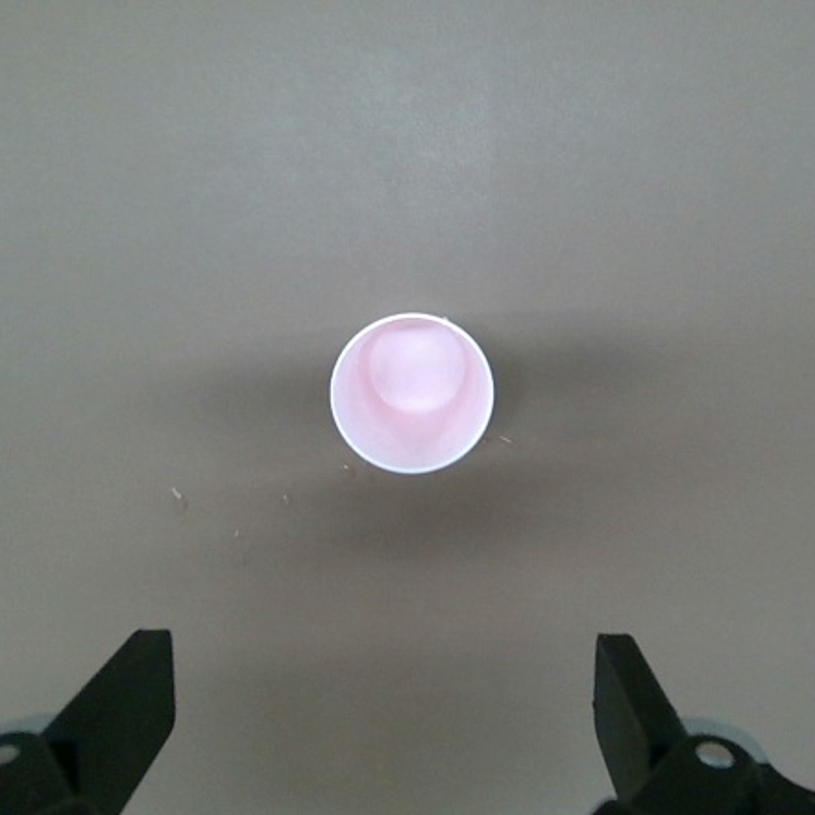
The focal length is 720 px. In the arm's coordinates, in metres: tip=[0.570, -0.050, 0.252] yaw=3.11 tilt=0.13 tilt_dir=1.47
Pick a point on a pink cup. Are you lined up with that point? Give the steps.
Pink cup: pixel (413, 376)
Going straight down, the gripper lands at: (418, 393)
Offset right in the image ~ -0.003 m
Offset up in the image ~ 0.010 m
Image right, in the arm's axes = (cos(yaw), sin(yaw)) = (cos(3.11), sin(3.11)) = (-1.000, 0.032)
Image up, in the arm's axes = (-sin(yaw), cos(yaw)) = (-0.032, -1.000)
Move = offset right * image right + offset up * image up = -0.003 * (-1.000, 0.032) + 0.010 * (-0.032, -1.000) = (0.003, -0.010) m
Target = tip + move = (0.570, -0.050) + (0.003, -0.010) = (0.573, -0.060) m
Distance to move = sqrt(0.003**2 + (-0.010)**2) = 0.010 m
Lined up (within 0.02 m)? 0.010 < 0.02, so yes
